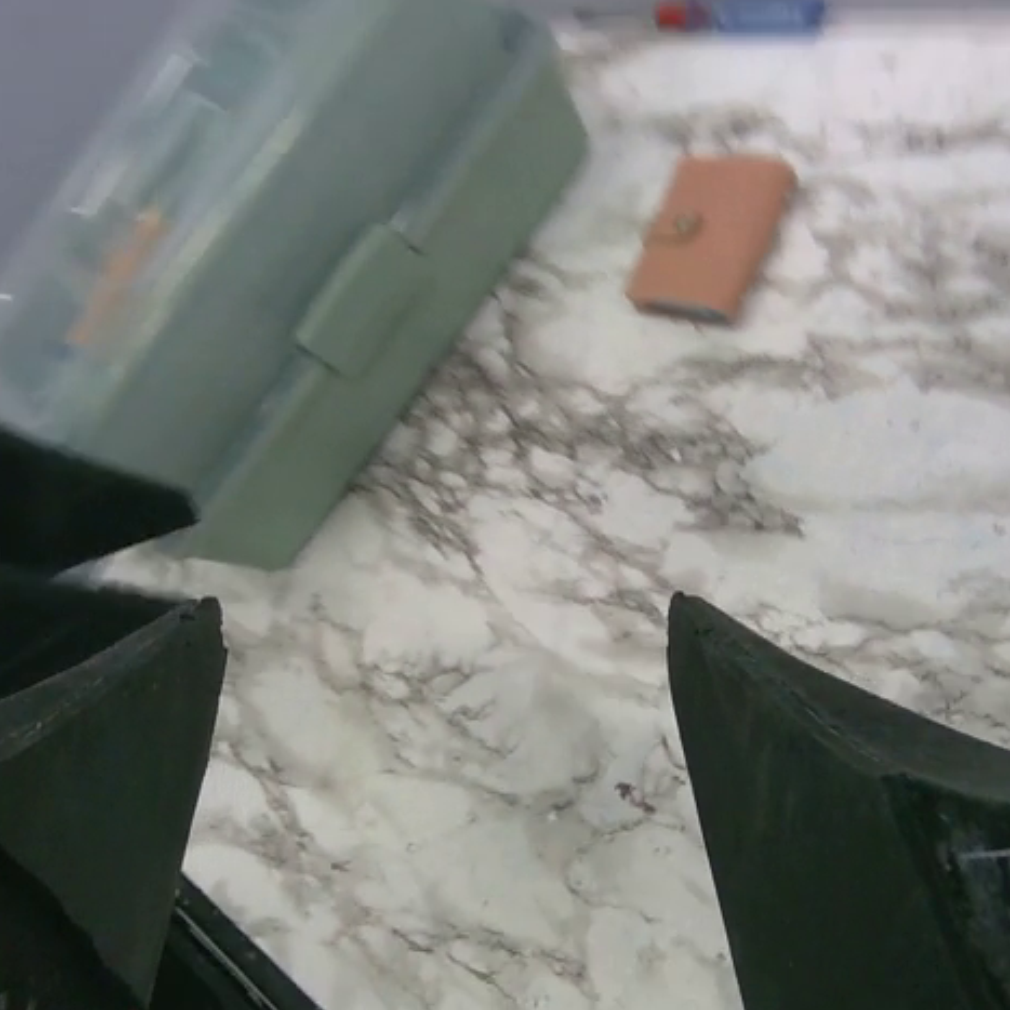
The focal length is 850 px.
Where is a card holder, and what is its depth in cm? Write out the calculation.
Pixel: (712, 234)
Edges: (673, 315), (746, 156)
Apparent span = √((746 - 673)² + (315 - 156)²) = 175 px
Actual span ≈ 11.3 cm
Depth = focal length × actual span / apparent span = 850 × 11.3 / 175 = 54.9 cm
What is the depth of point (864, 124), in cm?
52.3
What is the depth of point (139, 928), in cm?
11.1
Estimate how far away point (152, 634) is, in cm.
12.3
